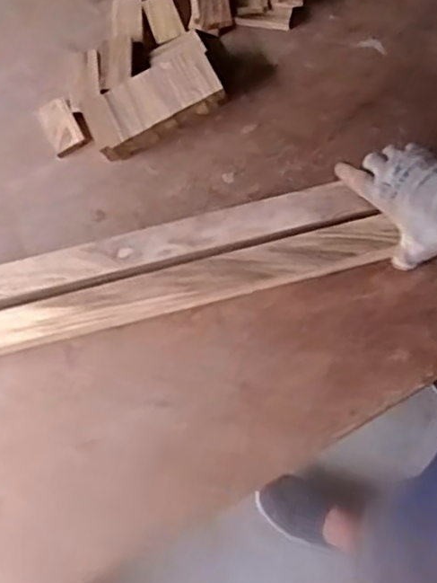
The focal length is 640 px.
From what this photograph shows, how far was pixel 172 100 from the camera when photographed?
31.96 inches

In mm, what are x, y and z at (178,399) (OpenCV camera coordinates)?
(-45, 117, 777)

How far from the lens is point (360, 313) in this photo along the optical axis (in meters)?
0.76

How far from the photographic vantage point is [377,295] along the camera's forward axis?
2.487ft

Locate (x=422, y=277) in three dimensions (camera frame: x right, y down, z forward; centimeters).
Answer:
(23.7, -1.9, 74.7)

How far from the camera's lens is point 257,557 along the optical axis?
1.46 metres

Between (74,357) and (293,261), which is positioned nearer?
(293,261)

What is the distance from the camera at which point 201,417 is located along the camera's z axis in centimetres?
76.6

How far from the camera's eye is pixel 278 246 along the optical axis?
0.74 m

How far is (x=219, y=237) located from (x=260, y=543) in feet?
2.98

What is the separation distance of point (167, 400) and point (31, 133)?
1.349 feet

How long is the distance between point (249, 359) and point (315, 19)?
1.533 ft

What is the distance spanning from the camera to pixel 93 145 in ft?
2.76

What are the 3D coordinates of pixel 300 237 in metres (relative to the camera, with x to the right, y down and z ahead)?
(0.095, -0.064, 0.738)

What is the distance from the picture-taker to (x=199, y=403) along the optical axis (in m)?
0.77

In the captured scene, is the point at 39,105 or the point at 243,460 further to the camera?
the point at 39,105

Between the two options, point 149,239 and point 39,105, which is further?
point 39,105

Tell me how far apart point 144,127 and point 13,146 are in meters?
0.21

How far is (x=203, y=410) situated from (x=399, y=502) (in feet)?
1.00

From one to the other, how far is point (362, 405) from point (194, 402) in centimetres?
18.9

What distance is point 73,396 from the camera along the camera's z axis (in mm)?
801
